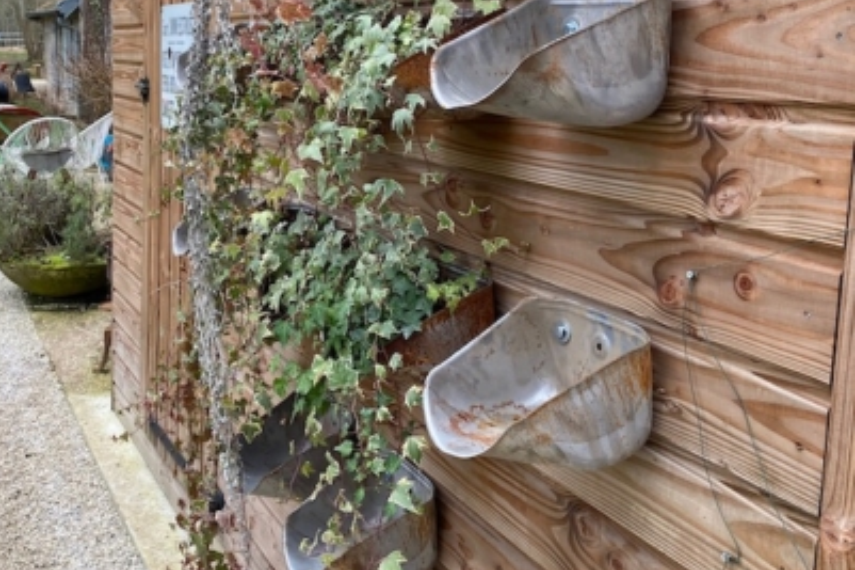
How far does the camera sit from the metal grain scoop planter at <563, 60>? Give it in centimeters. roughly 164.8 cm
